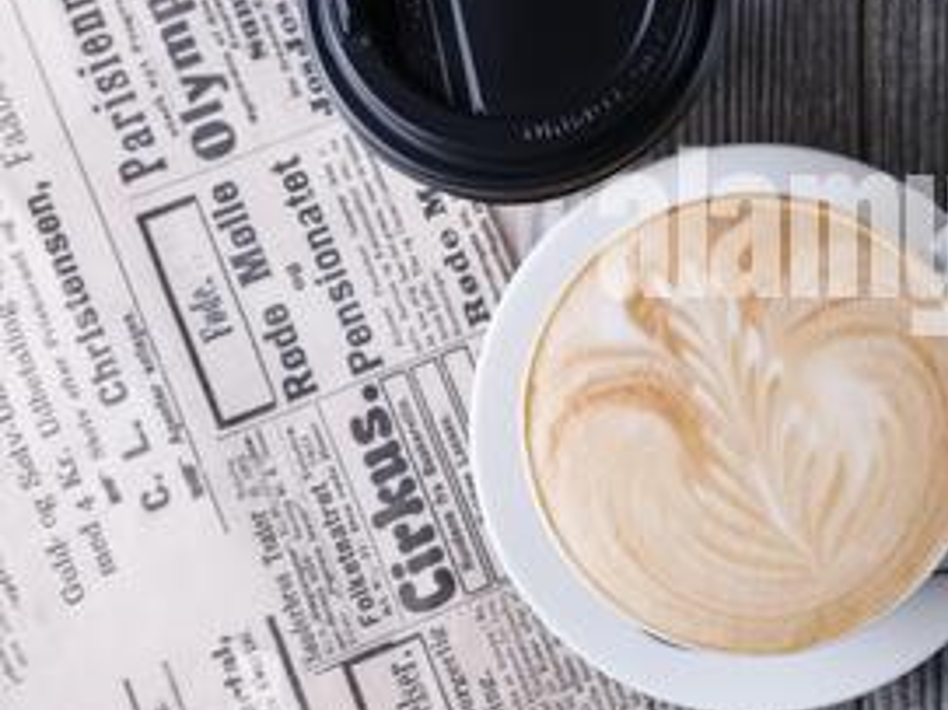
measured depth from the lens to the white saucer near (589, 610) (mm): 654
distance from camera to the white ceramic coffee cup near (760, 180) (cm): 65.1
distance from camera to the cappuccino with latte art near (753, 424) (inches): 24.3
